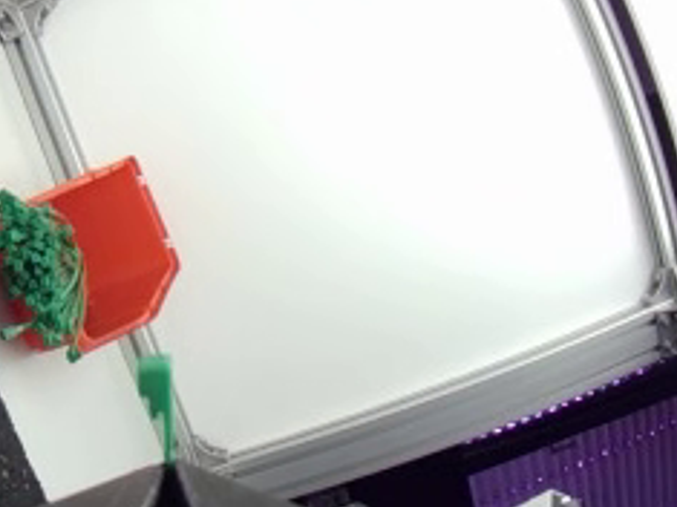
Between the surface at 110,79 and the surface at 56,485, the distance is 54.2 centimetres.
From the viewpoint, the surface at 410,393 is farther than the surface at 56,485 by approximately 37.8 centimetres.
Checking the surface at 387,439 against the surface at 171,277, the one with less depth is the surface at 171,277.
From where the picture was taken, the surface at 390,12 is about 83.0 centimetres away.
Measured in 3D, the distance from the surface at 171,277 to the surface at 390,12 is 45.3 centimetres.
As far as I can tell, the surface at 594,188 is 87.4 centimetres from the camera.
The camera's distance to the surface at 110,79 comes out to 81.4 centimetres.
